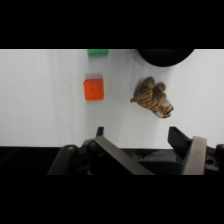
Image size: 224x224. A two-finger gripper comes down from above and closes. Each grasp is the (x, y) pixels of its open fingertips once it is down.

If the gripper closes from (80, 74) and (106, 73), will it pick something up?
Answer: No

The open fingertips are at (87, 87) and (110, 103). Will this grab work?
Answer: No

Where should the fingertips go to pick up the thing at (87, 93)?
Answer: [[82, 89], [106, 89]]

